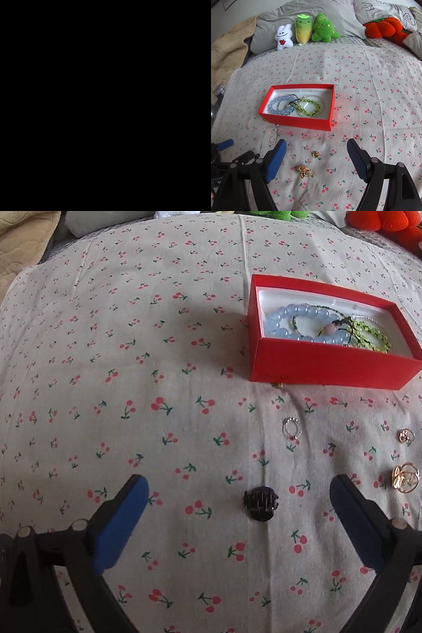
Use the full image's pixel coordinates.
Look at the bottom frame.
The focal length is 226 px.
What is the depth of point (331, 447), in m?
0.176
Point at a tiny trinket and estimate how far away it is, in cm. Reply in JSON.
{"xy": [293, 437], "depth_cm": 17.9}
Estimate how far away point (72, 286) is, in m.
0.271
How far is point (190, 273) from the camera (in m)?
0.270
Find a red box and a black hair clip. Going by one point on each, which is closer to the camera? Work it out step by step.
Red box: at (321, 364), depth ≈ 17.6 cm
Black hair clip: at (261, 504), depth ≈ 14.4 cm
Comparison: 14.4 < 17.6
Closer to the camera: black hair clip
